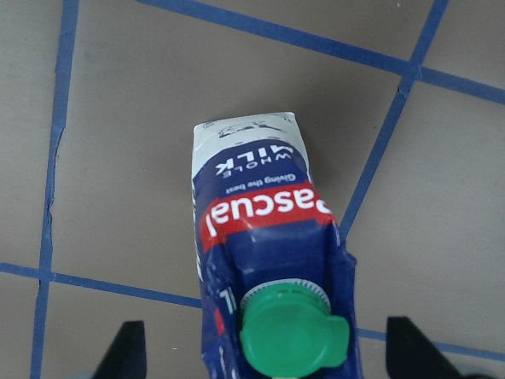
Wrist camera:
Query: my fingertips and the green cap, less than 0.02m apart? Answer yes or no.
Result: no
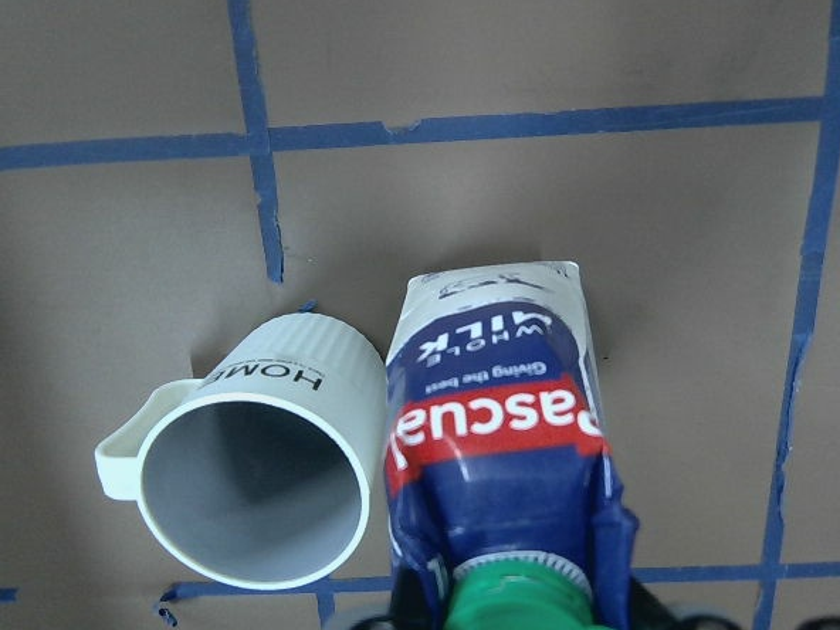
Query: my fingertips and the green cap, less than 0.019m apart? Answer yes or no.
Result: no
